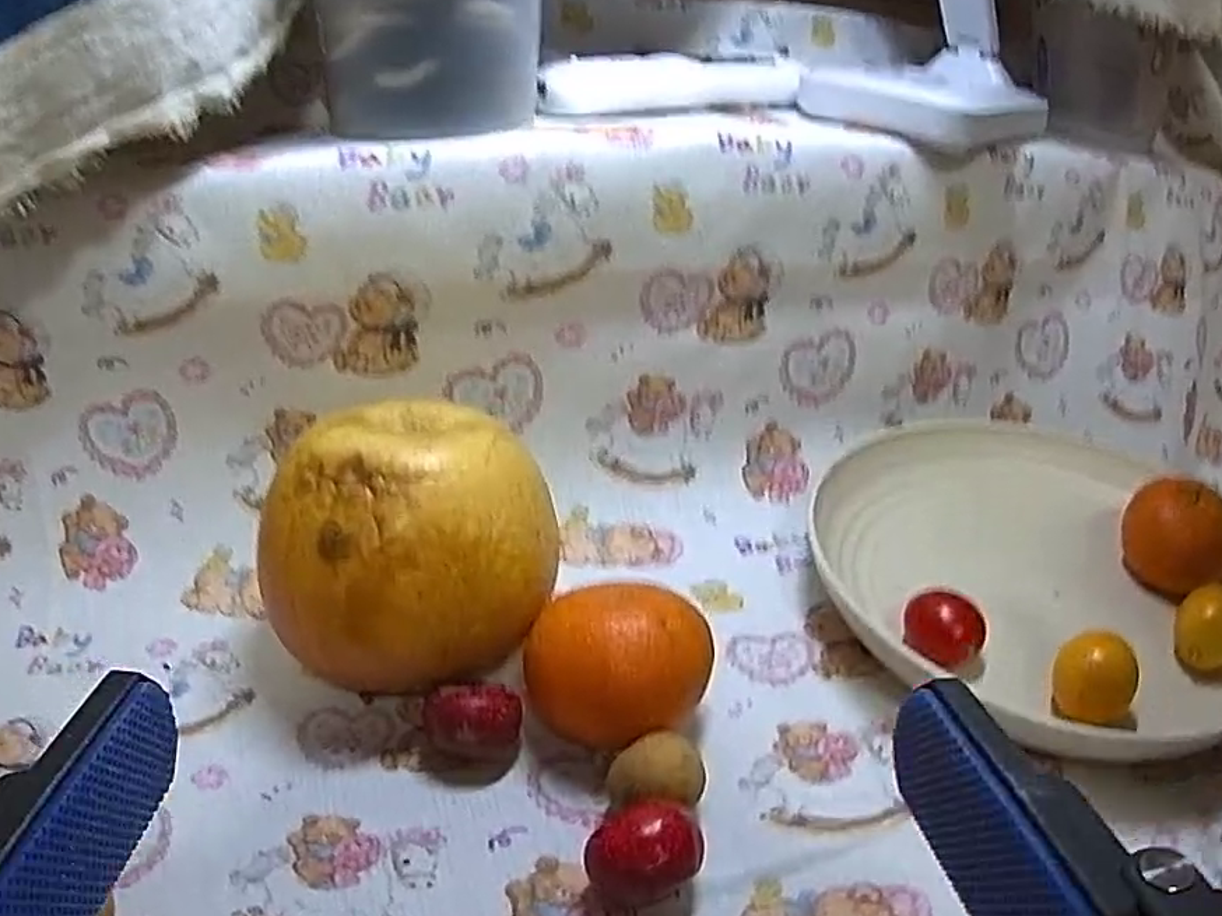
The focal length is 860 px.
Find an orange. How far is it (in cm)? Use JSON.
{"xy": [614, 656], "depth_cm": 20.8}
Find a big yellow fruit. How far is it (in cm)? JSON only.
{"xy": [404, 561], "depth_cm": 20.9}
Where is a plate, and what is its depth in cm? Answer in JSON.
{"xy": [1003, 516], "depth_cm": 30.8}
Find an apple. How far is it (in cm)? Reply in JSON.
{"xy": [645, 852], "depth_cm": 16.8}
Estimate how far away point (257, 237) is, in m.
0.261
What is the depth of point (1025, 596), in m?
0.265
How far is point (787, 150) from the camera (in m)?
0.295
